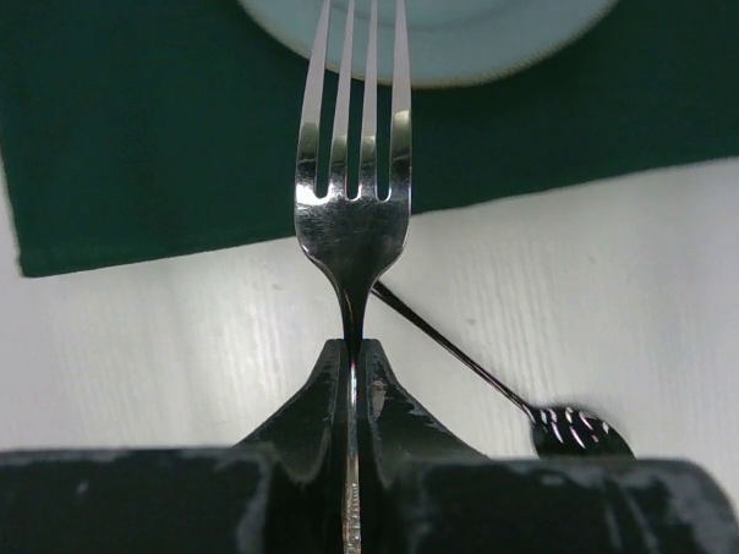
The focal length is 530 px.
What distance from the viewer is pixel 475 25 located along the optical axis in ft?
0.817

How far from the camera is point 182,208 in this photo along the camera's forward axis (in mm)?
262

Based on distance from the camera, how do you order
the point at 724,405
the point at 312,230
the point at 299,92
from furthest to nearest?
the point at 724,405 > the point at 299,92 > the point at 312,230

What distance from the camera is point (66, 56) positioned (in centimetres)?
25.8

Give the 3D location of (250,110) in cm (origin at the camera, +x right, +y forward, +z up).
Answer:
(-5.9, 26.1, 8.2)

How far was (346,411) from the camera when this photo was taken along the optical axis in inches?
3.71

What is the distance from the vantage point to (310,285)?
0.898ft

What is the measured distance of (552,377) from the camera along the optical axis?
27.8cm

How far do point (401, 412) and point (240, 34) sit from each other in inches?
9.06

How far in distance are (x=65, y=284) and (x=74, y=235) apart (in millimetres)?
28

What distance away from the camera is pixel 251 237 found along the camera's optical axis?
0.263m

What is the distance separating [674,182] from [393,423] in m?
0.251

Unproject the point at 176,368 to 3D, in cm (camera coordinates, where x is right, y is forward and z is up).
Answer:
(-10.1, 27.5, -4.8)

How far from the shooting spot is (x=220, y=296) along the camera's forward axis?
27.3cm

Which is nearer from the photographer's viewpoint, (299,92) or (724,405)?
(299,92)

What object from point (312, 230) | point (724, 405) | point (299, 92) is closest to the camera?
point (312, 230)

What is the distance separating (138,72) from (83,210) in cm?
7.4

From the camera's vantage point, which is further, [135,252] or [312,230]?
[135,252]

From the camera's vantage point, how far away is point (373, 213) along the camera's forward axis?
5.37 inches

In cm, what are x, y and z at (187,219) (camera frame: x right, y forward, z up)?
(-9.1, 26.3, 2.9)

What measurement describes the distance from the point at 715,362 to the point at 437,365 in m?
0.147

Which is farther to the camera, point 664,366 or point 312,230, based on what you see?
point 664,366

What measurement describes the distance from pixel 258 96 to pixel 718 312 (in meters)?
0.261
